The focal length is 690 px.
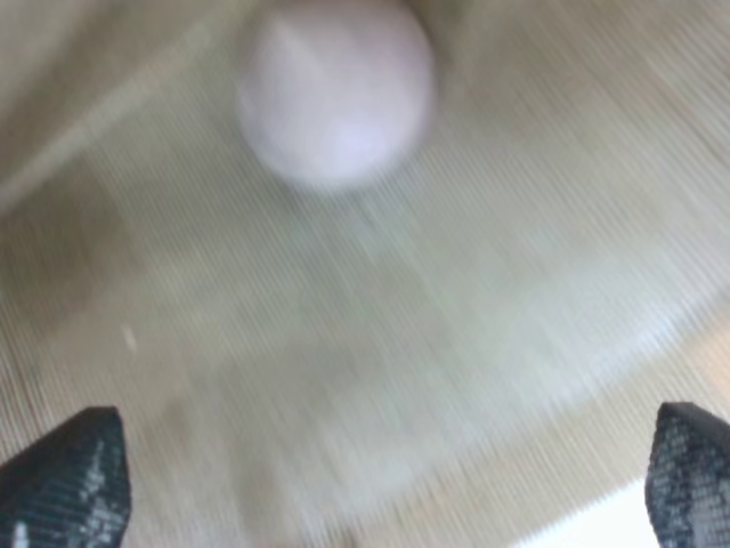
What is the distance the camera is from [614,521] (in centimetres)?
23.9

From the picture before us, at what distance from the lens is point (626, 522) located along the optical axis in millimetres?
239

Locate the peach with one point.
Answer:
(337, 93)

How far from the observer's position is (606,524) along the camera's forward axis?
0.787ft
